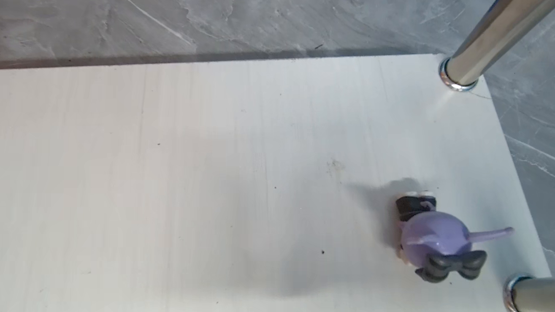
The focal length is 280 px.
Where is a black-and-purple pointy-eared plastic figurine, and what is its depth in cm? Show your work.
Location: (438, 241)
Endpoints: (427, 280), (454, 216)
Size in pixels = √((454 − 427)² + (280 − 216)²) = 69 px
Physical size ≈ 3.7 cm
Depth = focal length × physical size / size in pixels = 280 × 3.7 / 69 = 15.0 cm
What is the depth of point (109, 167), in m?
0.20
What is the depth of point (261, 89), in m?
0.22
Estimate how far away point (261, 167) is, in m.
0.20
